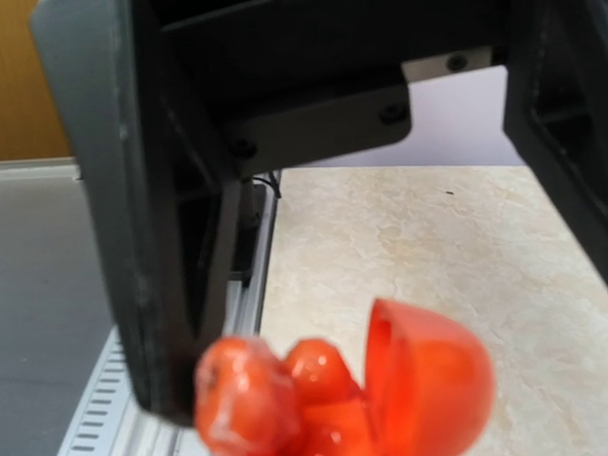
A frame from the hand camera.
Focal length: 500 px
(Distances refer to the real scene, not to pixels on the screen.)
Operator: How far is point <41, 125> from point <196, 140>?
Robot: ~78.1 centimeters
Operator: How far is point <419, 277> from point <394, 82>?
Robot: ~38.9 centimeters
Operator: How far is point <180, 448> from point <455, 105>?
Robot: ~60.5 centimeters
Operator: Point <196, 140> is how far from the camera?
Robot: I'd estimate 10.3 centimeters.
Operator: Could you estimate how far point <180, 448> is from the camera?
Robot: About 31.9 centimeters from the camera.
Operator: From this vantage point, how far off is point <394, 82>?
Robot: Roughly 11.3 centimeters from the viewpoint.
